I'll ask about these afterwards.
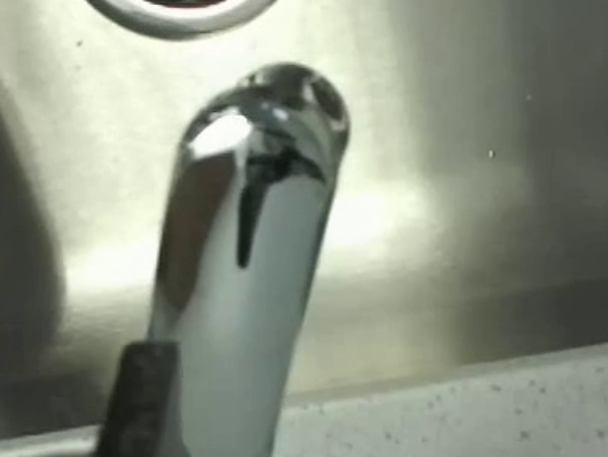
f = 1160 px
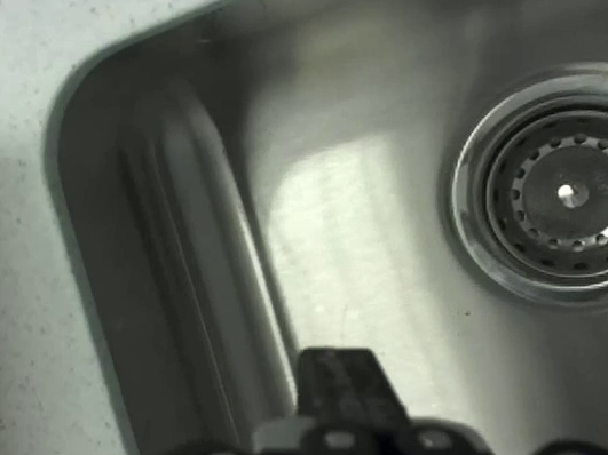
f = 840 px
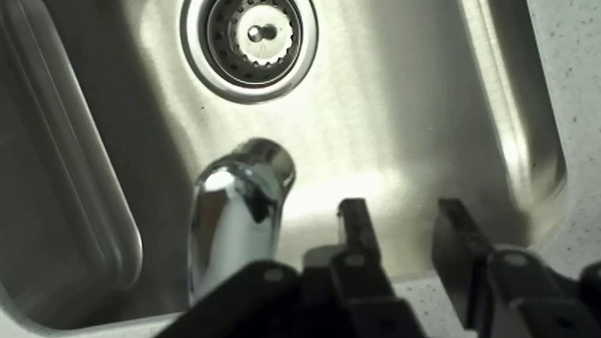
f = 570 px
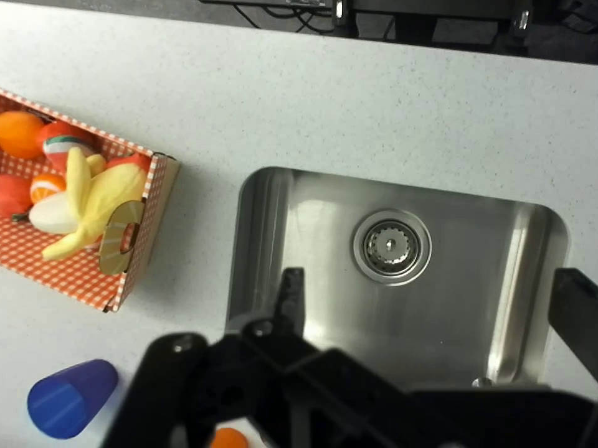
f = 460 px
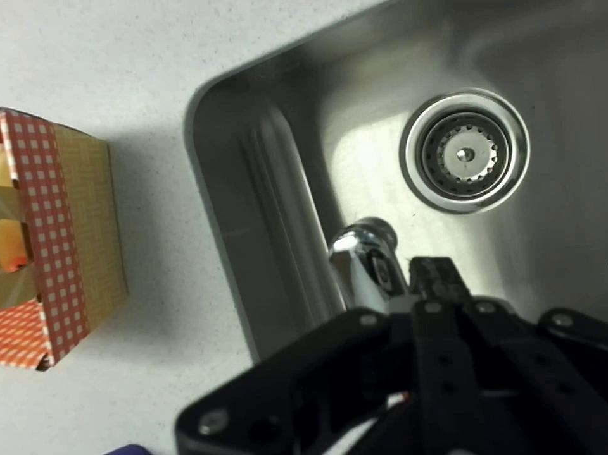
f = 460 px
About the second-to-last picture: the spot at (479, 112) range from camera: 19.2 in.
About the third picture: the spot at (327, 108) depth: 18.2 in.
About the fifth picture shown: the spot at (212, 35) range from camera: 14.1 in.
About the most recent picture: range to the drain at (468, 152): 17.7 in.
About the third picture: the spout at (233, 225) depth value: 6.3 in.
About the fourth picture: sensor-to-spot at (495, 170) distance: 19.3 in.
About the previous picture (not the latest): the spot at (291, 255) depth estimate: 27.9 in.
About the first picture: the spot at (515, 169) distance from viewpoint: 18.8 in.
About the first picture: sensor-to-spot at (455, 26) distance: 18.4 in.
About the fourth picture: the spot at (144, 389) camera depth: 3.8 in.
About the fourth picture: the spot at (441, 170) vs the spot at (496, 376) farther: The spot at (496, 376).
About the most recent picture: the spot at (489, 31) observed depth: 15.8 in.
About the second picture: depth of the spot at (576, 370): 12.5 in.
